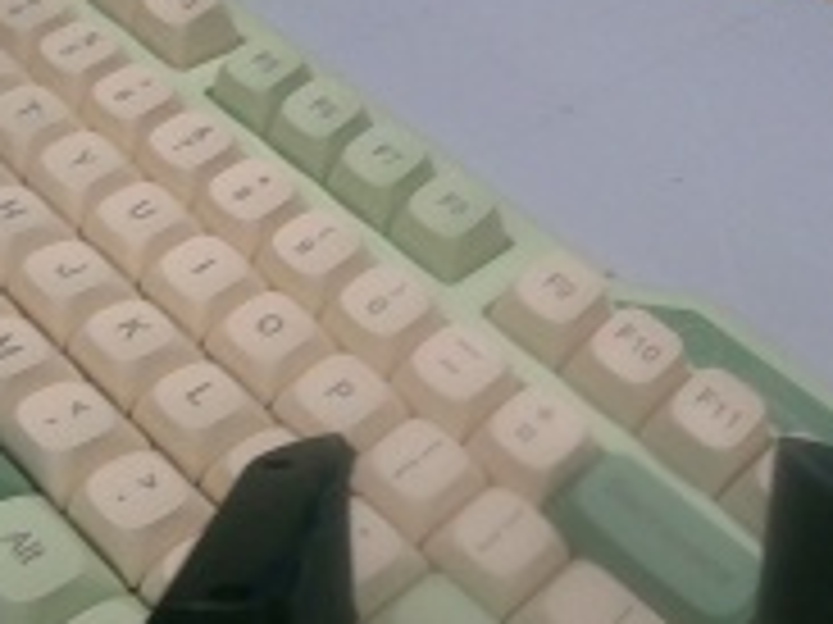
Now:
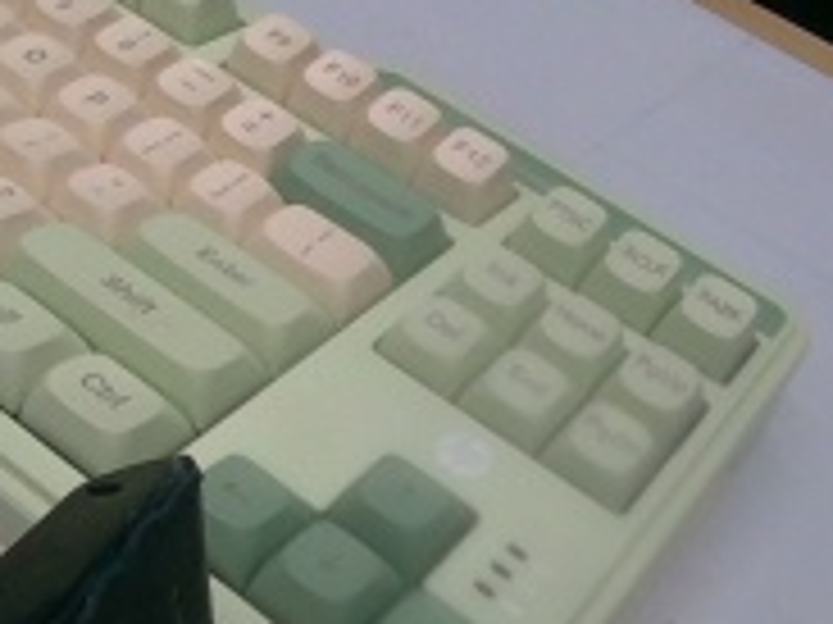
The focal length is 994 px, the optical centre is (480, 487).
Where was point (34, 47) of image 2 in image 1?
[268, 313]
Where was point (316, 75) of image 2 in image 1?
[605, 341]
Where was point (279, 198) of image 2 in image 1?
[564, 549]
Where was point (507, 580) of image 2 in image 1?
out of view
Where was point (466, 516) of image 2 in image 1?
out of view
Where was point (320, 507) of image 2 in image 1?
out of view
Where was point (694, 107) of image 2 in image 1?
out of view
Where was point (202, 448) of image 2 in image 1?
out of view
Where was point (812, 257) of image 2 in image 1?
out of view
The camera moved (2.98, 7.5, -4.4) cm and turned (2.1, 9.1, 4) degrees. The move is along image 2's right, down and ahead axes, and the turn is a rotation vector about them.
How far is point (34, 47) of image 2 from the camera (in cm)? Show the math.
Same point in image 1: (268, 313)
Lens distortion: small
With the camera's turn undone = (268, 313) rotated by (-2.1, -9.1, -4) degrees = (86, 364)
Disparity in y = 364 − 47 = 317 px
Pixels from centre = 364 − 487 = -123 px
Depth = (focal length × move down − pixels from centre × move ahead) / disparity = (994 × 7.5 − (-123) × (-4.4)) / 317 = (7455 − 541.2) / 317 = 6913.8 / 317 = 21.8 cm
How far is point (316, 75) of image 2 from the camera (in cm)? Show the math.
Same point in image 1: (605, 341)
Lens distortion: small
With the camera's turn undone = (605, 341) rotated by (-2.1, -9.1, -4) degrees = (437, 376)
Disparity in y = 376 − 75 = 301 px
Pixels from centre = 376 − 487 = -111 px
Depth = (focal length × move down − pixels from centre × move ahead) / disparity = (994 × 7.5 − (-111) × (-4.4)) / 301 = (7455 − 488.4) / 301 = 6966.6 / 301 = 23.1 cm
